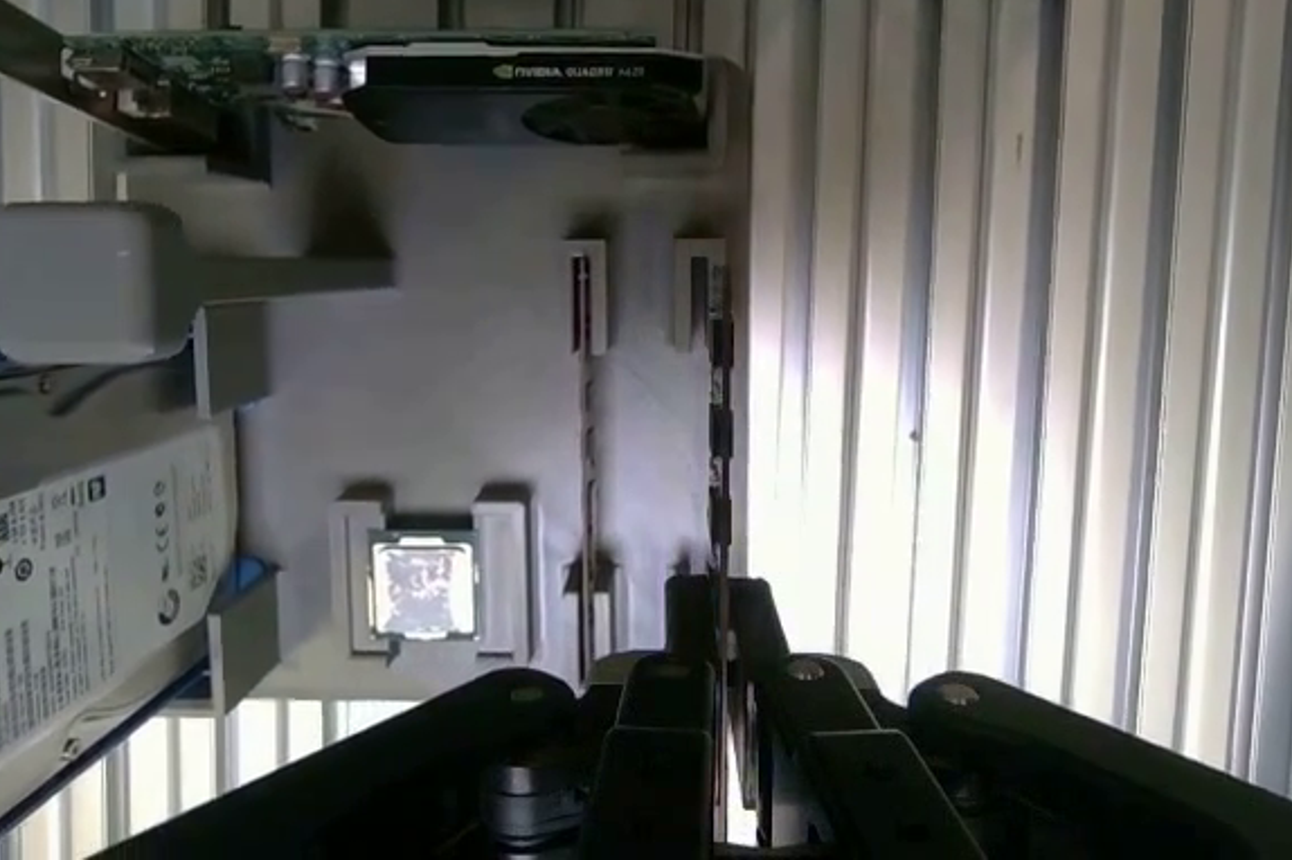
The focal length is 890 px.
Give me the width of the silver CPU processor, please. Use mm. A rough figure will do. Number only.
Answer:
34
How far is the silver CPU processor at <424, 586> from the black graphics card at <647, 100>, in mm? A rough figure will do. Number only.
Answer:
172
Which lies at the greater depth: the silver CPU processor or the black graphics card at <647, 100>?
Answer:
silver CPU processor
